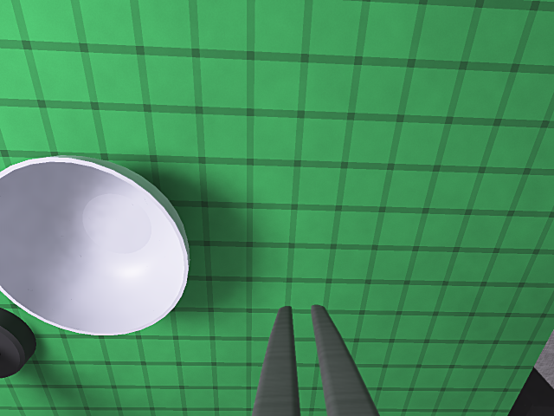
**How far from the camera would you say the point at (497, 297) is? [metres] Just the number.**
0.326

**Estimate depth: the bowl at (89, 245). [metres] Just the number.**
0.284

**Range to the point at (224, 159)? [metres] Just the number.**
0.259

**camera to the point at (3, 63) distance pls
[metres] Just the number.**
0.226

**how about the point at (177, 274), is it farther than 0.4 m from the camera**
nope

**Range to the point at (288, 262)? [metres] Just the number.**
0.302

